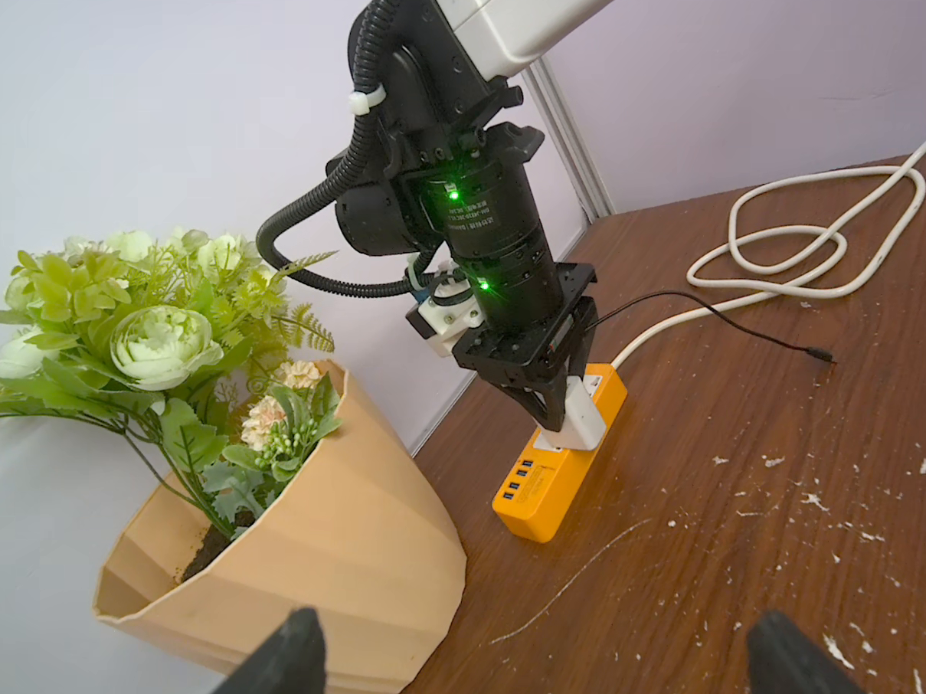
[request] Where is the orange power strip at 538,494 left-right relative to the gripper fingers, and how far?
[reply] 0.6 cm right
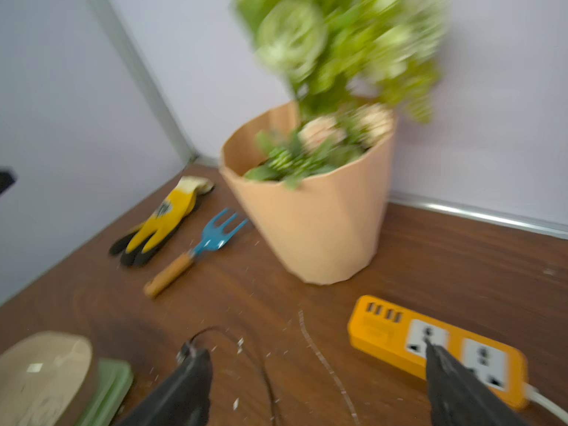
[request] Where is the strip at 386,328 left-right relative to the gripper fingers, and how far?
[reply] 8.0 cm right
